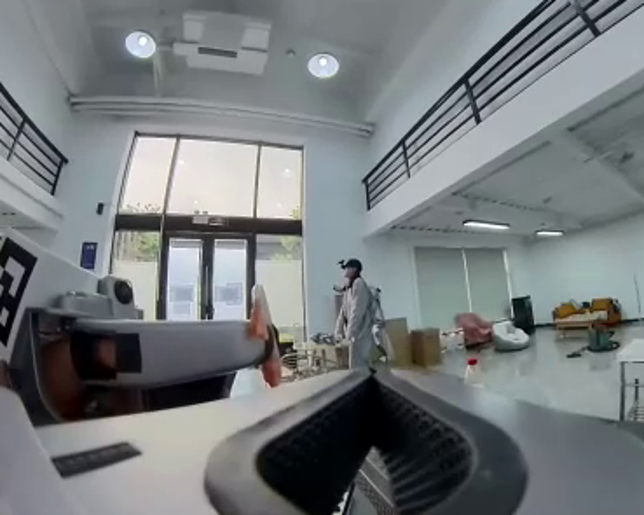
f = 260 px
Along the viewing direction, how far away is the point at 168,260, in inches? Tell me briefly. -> Along the camera's viewing axis, the point at 168,260 is 174.9 inches out.
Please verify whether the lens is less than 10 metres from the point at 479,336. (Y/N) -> Y
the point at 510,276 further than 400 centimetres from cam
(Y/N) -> Y
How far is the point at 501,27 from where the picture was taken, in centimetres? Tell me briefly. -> The point at 501,27 appears at a camera distance of 187.9 centimetres.
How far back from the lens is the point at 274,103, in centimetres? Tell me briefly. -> In this image, the depth of the point at 274,103 is roughly 473.6 centimetres.
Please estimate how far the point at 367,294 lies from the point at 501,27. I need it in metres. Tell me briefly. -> The Euclidean distance from the point at 367,294 to the point at 501,27 measures 3.349 metres.
